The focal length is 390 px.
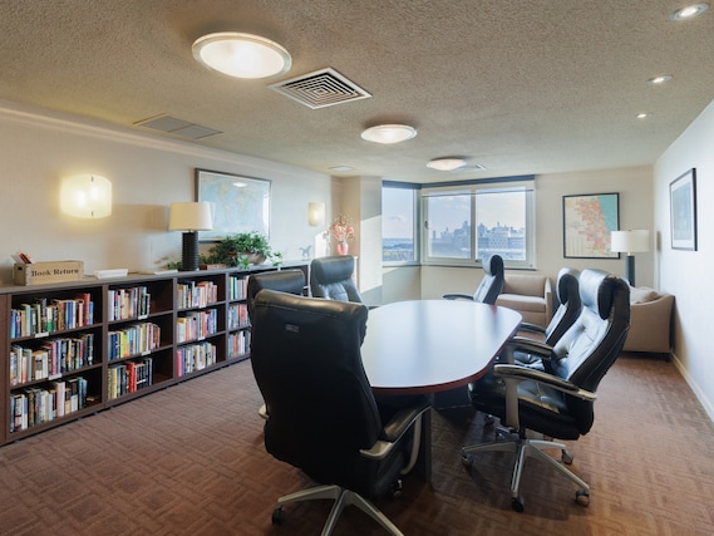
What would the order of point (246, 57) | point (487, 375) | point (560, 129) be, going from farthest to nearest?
point (560, 129)
point (487, 375)
point (246, 57)

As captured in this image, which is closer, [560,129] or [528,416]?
[528,416]

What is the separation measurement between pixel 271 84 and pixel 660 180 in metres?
5.06

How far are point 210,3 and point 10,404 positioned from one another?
2783 millimetres

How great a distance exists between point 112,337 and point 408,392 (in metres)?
2.70

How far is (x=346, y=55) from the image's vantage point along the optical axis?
7.17 feet

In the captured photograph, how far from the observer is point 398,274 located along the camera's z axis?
713cm

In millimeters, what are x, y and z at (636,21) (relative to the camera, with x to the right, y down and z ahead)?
(1312, -1156, 1883)

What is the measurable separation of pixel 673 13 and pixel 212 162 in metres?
3.99

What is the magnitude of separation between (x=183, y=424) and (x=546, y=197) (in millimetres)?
5992

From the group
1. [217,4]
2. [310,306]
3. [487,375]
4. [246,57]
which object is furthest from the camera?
[487,375]

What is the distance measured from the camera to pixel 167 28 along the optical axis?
188 centimetres

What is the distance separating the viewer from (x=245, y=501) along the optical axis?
201cm

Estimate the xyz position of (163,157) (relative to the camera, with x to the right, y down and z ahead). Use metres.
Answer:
(-1.96, -1.12, 3.89)

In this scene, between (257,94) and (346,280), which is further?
(346,280)

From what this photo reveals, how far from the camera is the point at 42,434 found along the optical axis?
267 centimetres

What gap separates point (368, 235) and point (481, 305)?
3092mm

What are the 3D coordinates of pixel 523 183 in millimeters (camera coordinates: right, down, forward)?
(2702, -1366, 6441)

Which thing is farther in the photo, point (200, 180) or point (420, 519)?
point (200, 180)

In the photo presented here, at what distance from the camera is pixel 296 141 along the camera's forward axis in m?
4.04

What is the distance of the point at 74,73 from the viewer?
2351mm

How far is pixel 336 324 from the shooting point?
4.22 ft

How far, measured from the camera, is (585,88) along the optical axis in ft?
8.80
